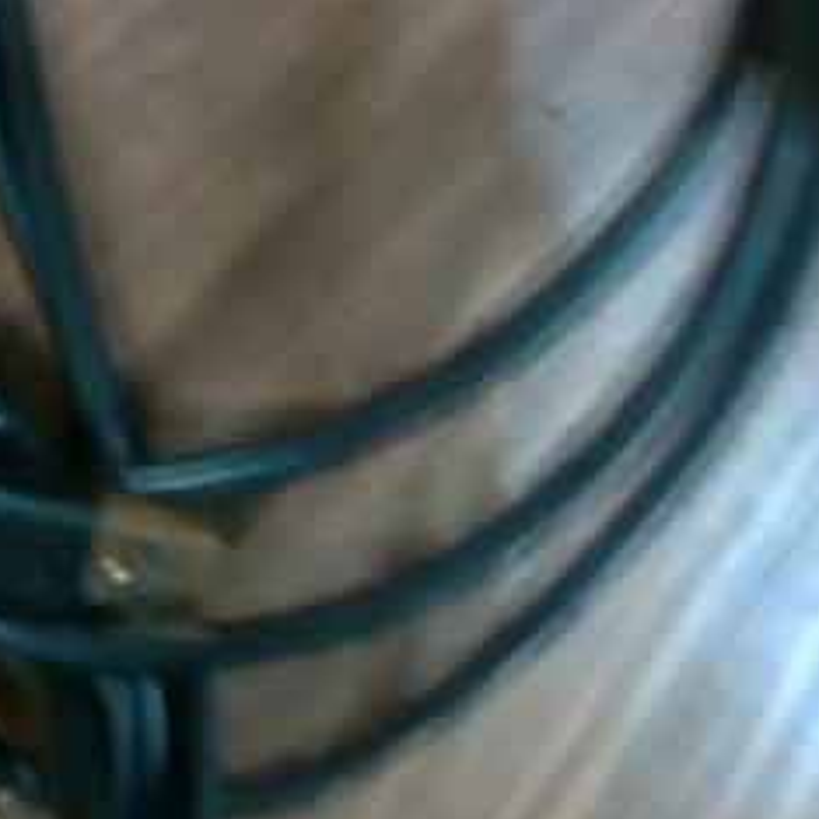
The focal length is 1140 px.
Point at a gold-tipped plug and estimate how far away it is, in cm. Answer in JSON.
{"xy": [159, 565], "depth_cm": 11.4}
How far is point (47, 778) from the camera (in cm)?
12.4
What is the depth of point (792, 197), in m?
0.17
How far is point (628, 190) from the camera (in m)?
0.16
